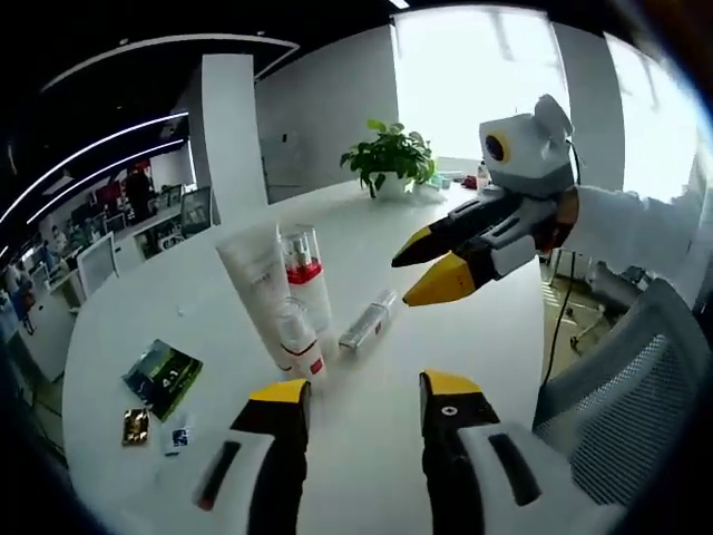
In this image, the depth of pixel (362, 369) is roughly 0.266 m.
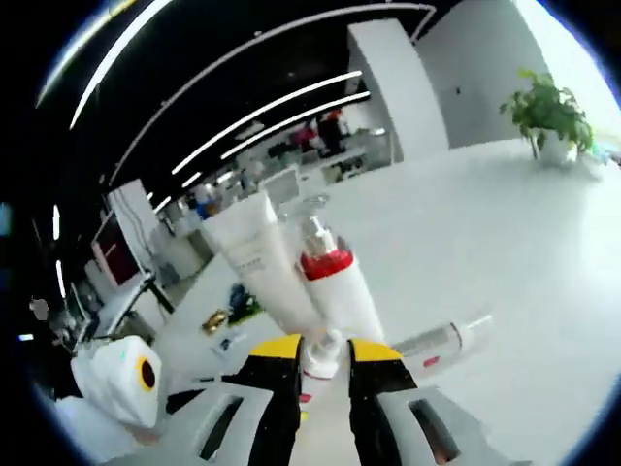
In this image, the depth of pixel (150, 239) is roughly 2.663 m.
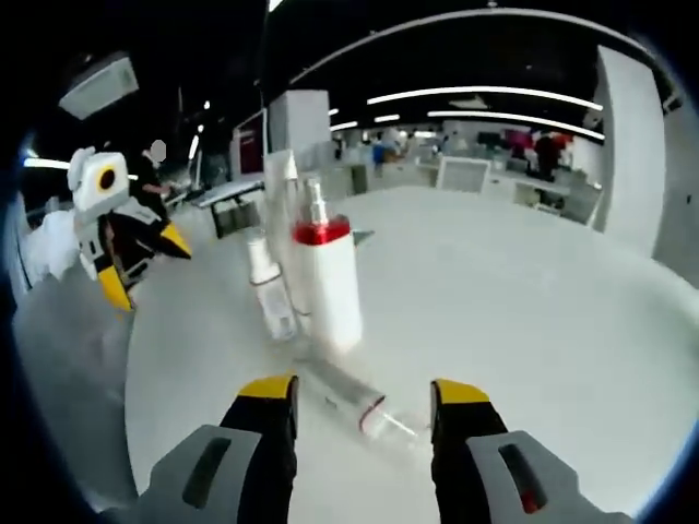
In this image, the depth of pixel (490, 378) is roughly 0.174 m.
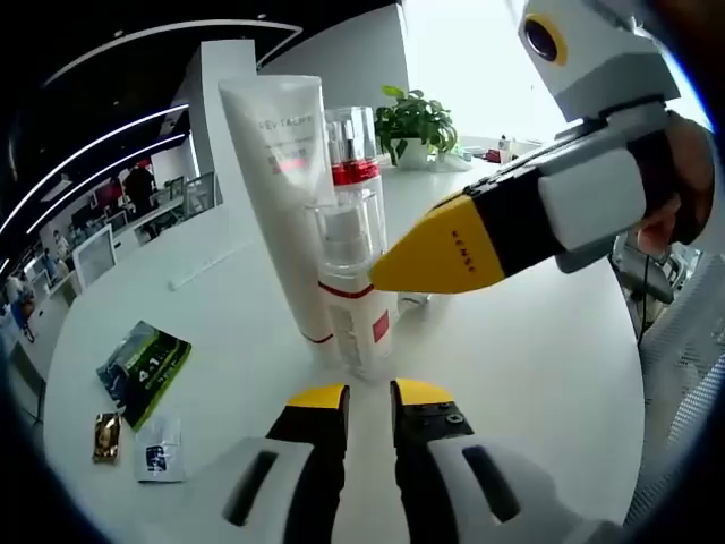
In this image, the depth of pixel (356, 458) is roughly 0.107 m.
